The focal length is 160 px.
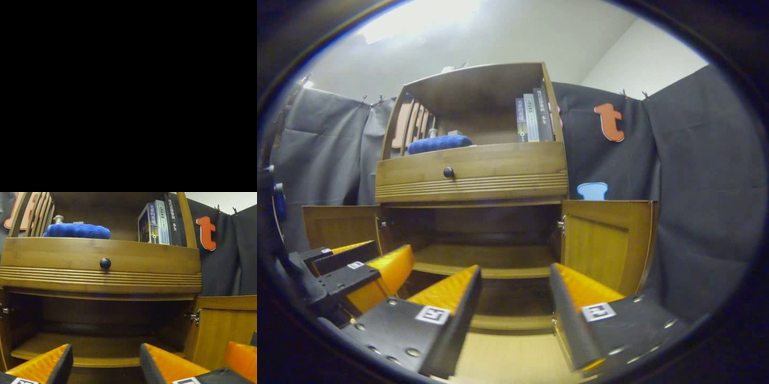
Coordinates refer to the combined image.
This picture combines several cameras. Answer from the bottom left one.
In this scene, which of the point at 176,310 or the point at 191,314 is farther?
the point at 176,310

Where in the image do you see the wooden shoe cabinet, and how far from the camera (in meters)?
(100, 275), 0.341 meters

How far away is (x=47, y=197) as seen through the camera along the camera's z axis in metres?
0.552

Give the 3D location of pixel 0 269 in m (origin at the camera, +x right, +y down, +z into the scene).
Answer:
(-0.306, -0.042, 0.283)

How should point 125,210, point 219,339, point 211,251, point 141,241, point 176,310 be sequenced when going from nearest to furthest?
1. point 219,339
2. point 176,310
3. point 141,241
4. point 125,210
5. point 211,251

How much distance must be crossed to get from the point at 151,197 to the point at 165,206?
16.8cm

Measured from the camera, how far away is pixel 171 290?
14.57 inches

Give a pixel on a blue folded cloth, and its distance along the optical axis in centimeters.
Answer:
(76, 231), 36.6 centimeters

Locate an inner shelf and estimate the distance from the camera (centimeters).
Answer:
[83, 349], 46.6 centimeters

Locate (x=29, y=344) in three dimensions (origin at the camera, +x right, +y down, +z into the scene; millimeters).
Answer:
(-309, 223, 407)

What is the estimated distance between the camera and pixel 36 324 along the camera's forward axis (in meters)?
0.554

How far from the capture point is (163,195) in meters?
0.580

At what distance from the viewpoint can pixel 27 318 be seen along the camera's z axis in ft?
1.514

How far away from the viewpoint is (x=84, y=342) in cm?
53.7

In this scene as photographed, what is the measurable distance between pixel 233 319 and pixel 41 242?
46.0cm

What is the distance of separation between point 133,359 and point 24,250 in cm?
43.5

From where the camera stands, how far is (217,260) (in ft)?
2.866

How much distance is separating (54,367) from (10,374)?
36 millimetres

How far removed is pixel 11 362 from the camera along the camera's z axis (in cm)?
29.9
